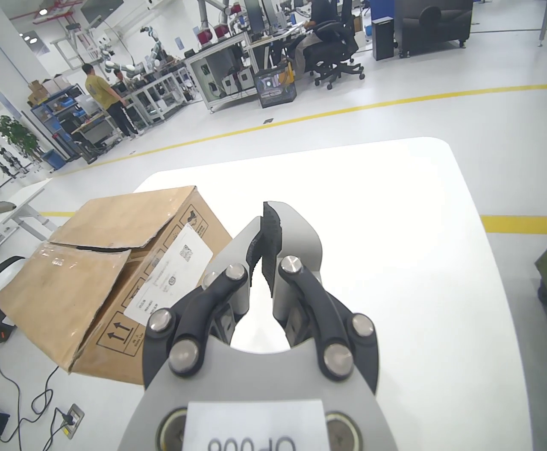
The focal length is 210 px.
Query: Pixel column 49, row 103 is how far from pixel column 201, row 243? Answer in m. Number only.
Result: 6.39
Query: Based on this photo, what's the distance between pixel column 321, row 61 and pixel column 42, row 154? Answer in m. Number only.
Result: 6.13
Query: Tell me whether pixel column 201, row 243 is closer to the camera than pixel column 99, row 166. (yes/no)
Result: yes
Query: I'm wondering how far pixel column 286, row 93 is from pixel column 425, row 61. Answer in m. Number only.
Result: 1.67
